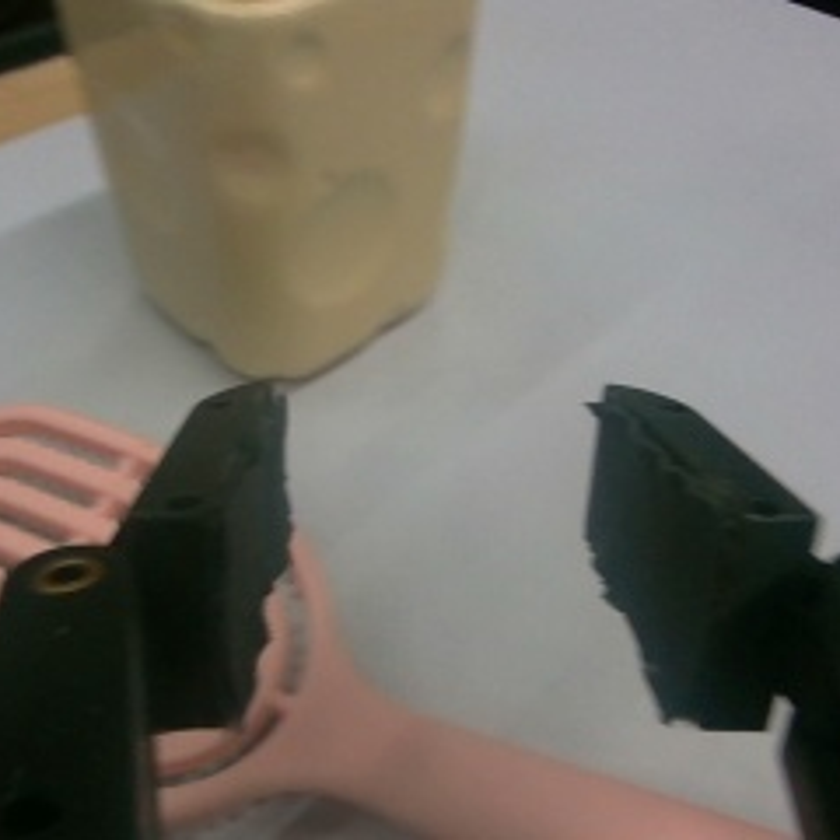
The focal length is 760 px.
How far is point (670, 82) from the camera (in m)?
0.357
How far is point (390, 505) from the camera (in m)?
0.205
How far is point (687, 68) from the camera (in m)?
0.366
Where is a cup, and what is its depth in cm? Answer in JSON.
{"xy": [274, 173], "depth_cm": 17.0}
